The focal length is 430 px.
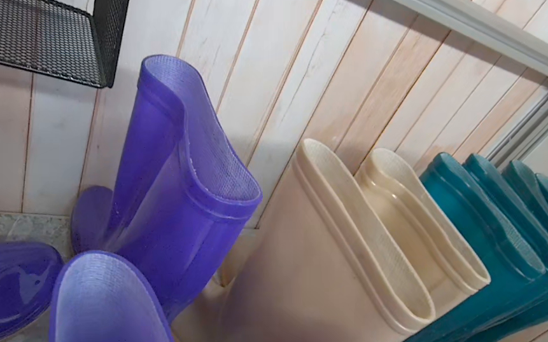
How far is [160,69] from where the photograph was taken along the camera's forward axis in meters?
0.337

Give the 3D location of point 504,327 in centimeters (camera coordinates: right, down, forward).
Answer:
(31.3, 20.3, 57.3)

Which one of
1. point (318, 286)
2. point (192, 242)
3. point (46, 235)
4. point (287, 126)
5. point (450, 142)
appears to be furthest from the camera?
point (450, 142)

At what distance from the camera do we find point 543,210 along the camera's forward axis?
19.76 inches

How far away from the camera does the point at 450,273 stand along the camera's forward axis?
332mm

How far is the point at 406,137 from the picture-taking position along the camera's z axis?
28.08 inches

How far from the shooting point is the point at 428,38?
1.989 feet

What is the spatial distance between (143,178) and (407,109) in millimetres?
455

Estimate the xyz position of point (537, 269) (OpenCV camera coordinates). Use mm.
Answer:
(242, 88, 398)

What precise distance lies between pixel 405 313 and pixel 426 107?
1.556 feet

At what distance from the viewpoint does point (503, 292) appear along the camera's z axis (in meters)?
0.412

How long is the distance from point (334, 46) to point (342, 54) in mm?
17

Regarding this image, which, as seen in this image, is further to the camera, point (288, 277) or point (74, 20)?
point (74, 20)

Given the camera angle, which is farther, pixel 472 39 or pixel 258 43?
pixel 472 39

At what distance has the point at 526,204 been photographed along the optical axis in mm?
519

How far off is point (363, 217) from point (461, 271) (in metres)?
0.091

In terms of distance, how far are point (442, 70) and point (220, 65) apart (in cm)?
32.5

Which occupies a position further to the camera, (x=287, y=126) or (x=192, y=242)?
(x=287, y=126)

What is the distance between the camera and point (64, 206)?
21.58 inches

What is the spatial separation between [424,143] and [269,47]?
1.109 feet

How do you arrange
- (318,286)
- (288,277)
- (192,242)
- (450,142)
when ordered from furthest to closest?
(450,142), (288,277), (318,286), (192,242)

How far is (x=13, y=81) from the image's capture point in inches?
17.27

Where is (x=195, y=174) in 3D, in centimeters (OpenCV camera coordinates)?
(-5.0, 0.4, 26.7)
